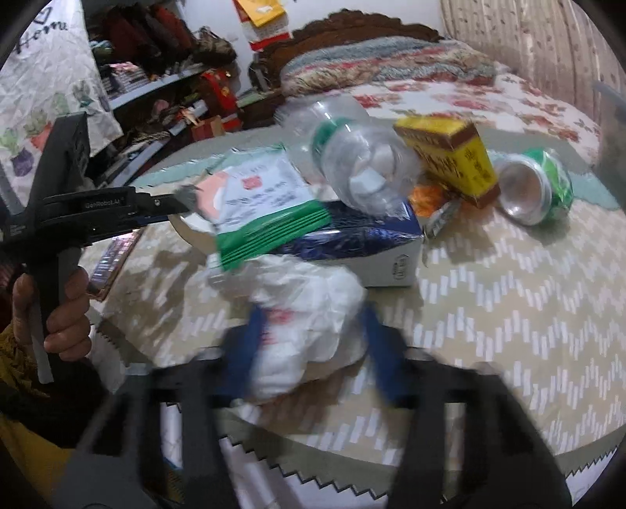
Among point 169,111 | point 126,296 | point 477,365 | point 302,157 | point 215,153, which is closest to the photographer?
point 477,365

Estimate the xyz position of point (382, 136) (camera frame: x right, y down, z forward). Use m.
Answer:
(0.033, -0.054, 0.100)

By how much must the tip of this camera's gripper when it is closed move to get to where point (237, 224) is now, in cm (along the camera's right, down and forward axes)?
(-4.3, -5.2, 0.1)

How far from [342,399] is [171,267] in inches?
8.15

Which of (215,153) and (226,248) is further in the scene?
(215,153)

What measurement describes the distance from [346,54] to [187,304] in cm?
194.5

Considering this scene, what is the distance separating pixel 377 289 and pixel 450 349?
0.209 feet

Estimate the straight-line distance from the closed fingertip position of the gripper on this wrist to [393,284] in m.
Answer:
0.055

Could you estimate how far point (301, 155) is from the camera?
6.13 inches

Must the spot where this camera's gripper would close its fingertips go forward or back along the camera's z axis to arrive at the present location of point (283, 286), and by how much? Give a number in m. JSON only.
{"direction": "back", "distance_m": 0.024}

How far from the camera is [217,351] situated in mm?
80

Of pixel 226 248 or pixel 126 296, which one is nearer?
pixel 226 248

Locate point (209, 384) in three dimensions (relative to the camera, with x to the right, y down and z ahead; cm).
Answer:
(-3.3, 4.3, 6.5)

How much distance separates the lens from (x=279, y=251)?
12.3cm

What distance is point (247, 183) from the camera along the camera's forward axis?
153 mm

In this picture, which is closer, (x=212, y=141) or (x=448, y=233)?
(x=448, y=233)

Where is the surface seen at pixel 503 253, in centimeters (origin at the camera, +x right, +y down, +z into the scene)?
(15.0, 0.1, 14.7)

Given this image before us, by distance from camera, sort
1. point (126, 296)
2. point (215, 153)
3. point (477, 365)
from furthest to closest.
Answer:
point (215, 153) → point (126, 296) → point (477, 365)

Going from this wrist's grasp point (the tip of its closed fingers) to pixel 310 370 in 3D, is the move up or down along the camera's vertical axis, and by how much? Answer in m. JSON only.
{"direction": "down", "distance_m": 0.019}

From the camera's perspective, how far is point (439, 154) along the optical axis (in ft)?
0.481

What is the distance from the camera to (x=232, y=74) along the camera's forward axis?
169.3 cm

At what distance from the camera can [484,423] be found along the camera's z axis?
0.042 meters

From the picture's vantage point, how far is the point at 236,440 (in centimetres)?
10.5

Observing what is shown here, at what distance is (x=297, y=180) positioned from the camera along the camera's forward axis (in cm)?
14.9

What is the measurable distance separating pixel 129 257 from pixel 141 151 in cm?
112.9

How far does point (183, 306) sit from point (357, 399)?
0.157 metres

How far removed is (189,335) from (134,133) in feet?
4.935
